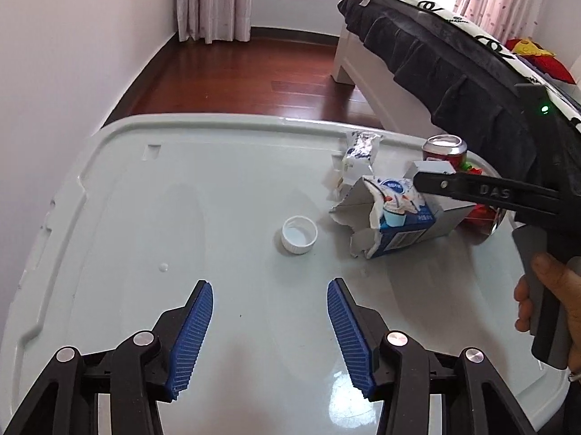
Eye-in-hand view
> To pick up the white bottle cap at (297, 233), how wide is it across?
My estimate is 3.4 cm.
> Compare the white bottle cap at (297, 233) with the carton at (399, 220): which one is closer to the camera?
The closer one is the carton.
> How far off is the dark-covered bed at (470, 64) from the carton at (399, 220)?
They're about 50.5 cm apart.
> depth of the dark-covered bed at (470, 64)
About 41.0 cm.
